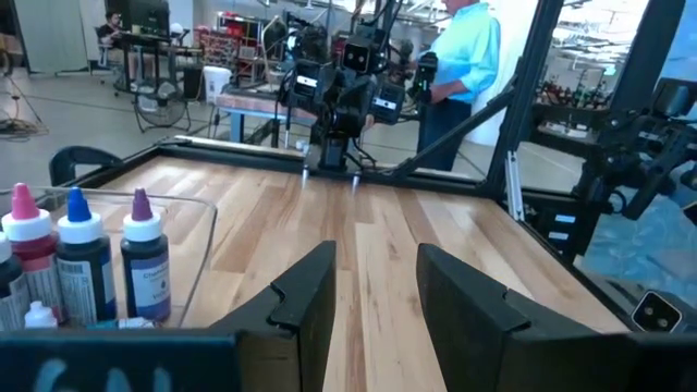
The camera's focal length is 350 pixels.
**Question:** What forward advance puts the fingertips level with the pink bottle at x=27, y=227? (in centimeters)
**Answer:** It's 13.2 cm.

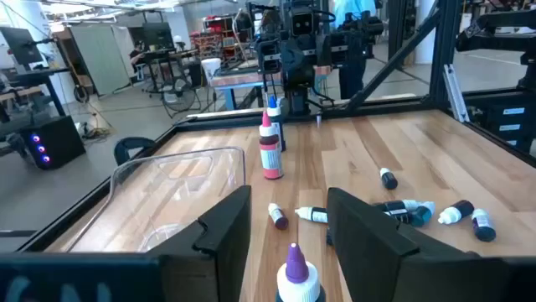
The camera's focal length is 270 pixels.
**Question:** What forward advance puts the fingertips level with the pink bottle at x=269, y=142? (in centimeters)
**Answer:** It's 36.3 cm.

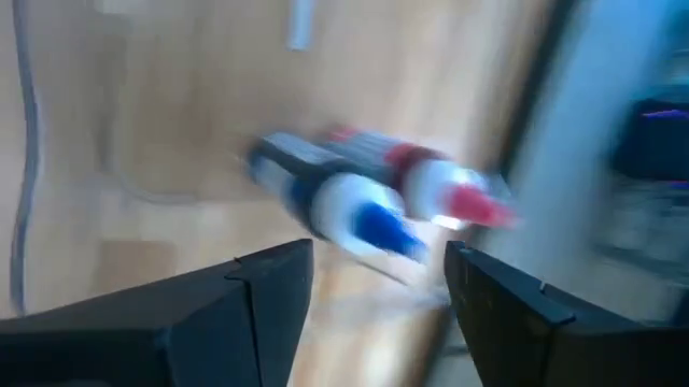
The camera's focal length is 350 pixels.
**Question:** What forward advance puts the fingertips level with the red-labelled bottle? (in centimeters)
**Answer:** It's 4.1 cm.

